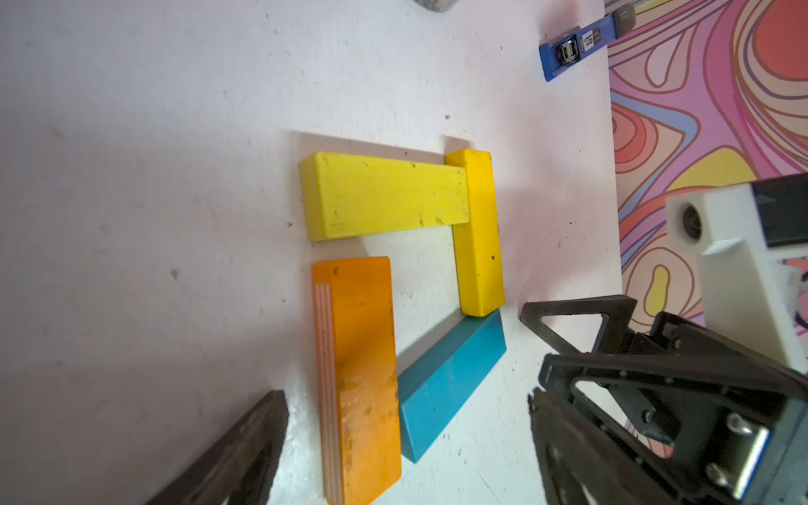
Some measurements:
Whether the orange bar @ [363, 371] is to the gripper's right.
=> no
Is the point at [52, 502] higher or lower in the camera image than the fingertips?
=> lower
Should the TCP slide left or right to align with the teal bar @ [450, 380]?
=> right
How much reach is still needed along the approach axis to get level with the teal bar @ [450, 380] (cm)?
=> 3.5cm
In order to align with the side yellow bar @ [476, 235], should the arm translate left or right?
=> right
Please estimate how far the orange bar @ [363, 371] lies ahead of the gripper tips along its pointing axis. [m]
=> 0.014m
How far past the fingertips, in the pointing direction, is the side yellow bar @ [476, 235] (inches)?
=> 3.3in
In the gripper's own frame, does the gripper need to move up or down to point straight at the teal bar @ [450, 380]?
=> down
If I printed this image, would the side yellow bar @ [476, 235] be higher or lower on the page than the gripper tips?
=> higher
